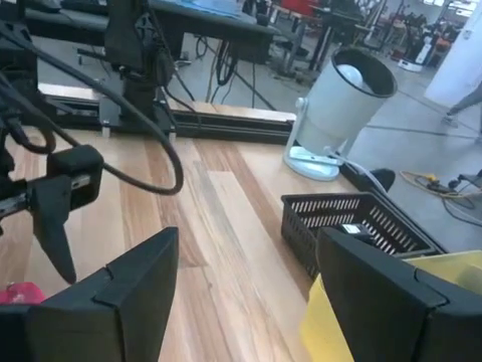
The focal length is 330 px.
Q: In the direction the gripper is pointing, how far off is the translucent yellow plastic bin near column 470, row 269? In millimetres, please.
A: 221mm ahead.
Q: Would the jaws have to travel up or down in the wrist-cam image to be aimed directly at the translucent yellow plastic bin near column 470, row 269?
A: The answer is down.
Q: Align with the translucent yellow plastic bin near column 470, row 269: left or right?
A: Right, no doubt.
